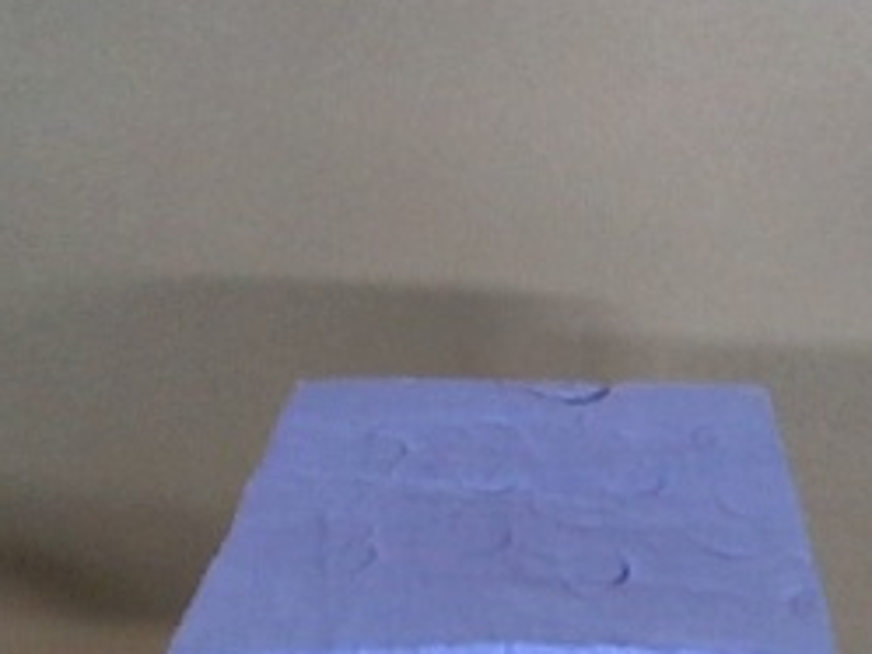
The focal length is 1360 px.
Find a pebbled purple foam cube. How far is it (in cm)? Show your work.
Position in the image: (506, 631)
Endpoints: (176, 633), (828, 633)
Size in the image = 828 - 176 = 652 px
True size ≈ 5.7 cm
Depth = focal length × true size / size in the image = 1360 × 5.7 / 652 = 11.9 cm
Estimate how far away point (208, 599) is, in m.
0.123
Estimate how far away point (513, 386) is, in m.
0.165
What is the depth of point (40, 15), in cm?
21.3
